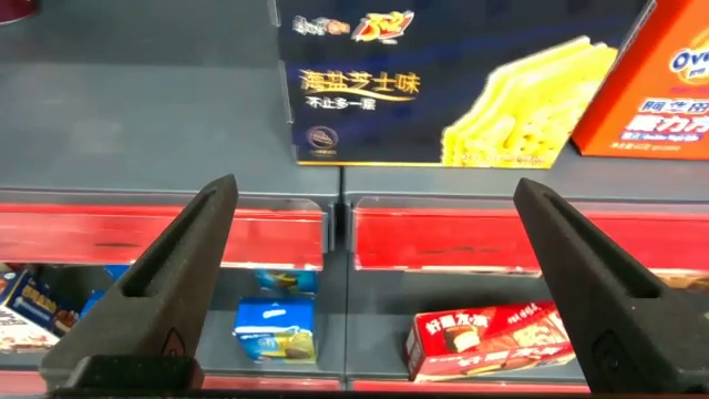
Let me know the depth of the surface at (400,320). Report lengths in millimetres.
roughly 567 mm

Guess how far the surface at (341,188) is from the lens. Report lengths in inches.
roughly 9 in

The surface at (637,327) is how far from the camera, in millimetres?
roughly 70 mm

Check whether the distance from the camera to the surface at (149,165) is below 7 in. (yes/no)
no

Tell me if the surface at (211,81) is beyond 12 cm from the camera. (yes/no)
yes

